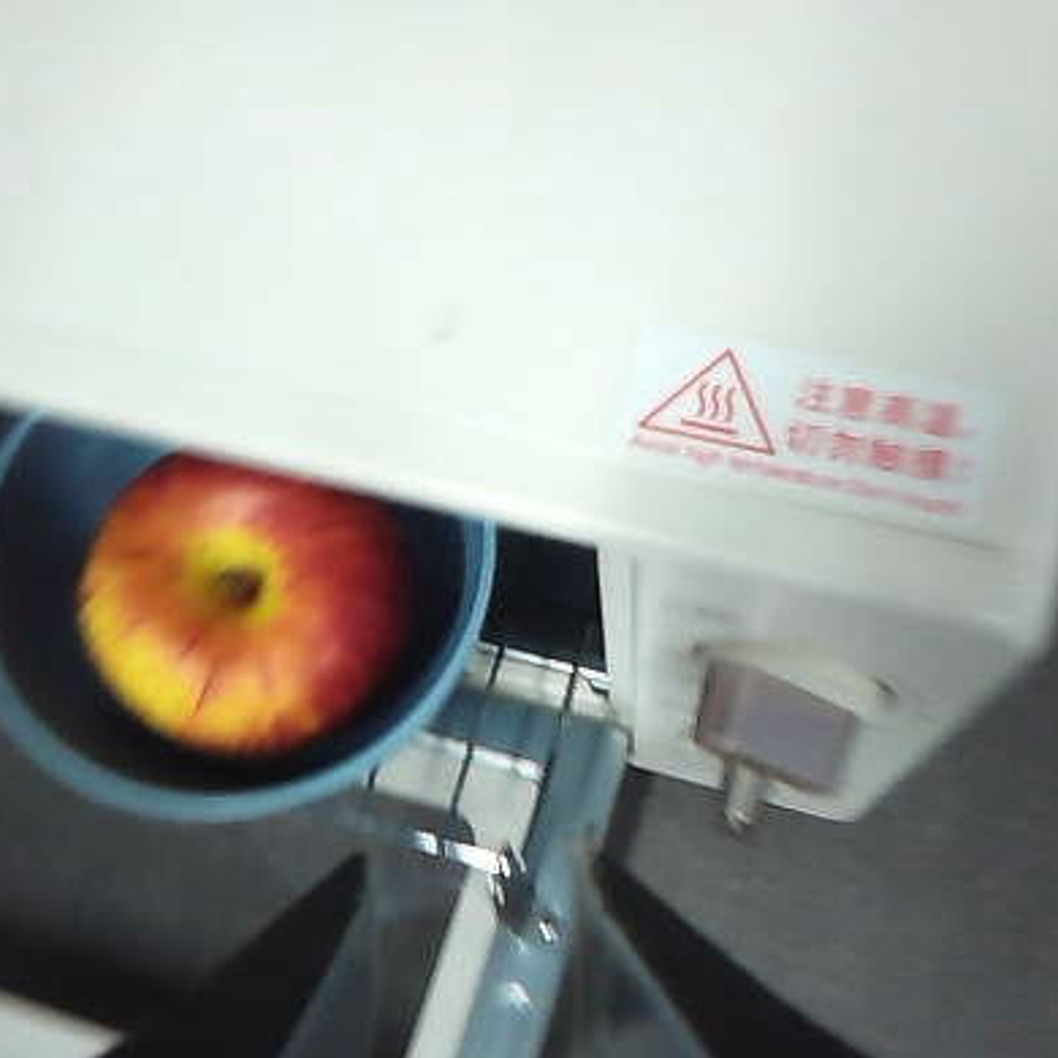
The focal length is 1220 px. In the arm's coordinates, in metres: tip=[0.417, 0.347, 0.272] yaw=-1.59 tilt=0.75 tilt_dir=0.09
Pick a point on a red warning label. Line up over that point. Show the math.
Red warning label: at (804, 427)
Spot straight below the gripper: (554, 1028)
Error right in the picture ≈ 0.046 m
Error up in the picture ≈ 0.074 m
Picture right, in the arm's axes = (cos(yaw), sin(yaw)) = (cos(-1.59), sin(-1.59)) = (-0.019, -1.000)
Picture up, in the arm's axes = (-sin(yaw), cos(yaw)) = (1.000, -0.019)
Move = error right · picture right + error up · picture up = 0.046 · (-0.019, -1.000) + 0.074 · (1.000, -0.019) = (0.073, -0.047) m
Target = tip + move = (0.417, 0.347) + (0.073, -0.047) = (0.490, 0.300) m
Length of the move = √(0.073² + (-0.047)²) = 0.087 m
Already lined up (within 0.02 m)? 0.087 ≥ 0.02, so no
